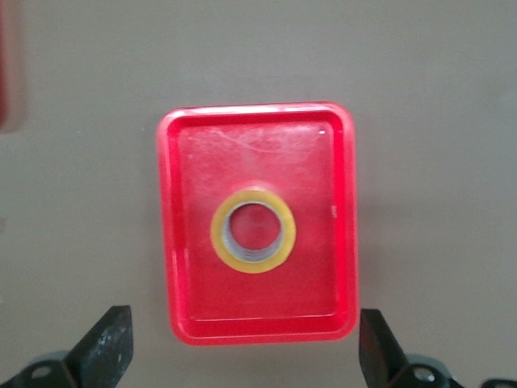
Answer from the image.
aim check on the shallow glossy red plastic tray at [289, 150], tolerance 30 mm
nope
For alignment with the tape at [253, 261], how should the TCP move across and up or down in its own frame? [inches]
Go 0.5 in to the left and 3.6 in down.
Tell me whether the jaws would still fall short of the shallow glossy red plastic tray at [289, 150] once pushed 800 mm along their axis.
nope
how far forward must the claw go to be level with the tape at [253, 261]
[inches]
About 13.5 in, forward only.
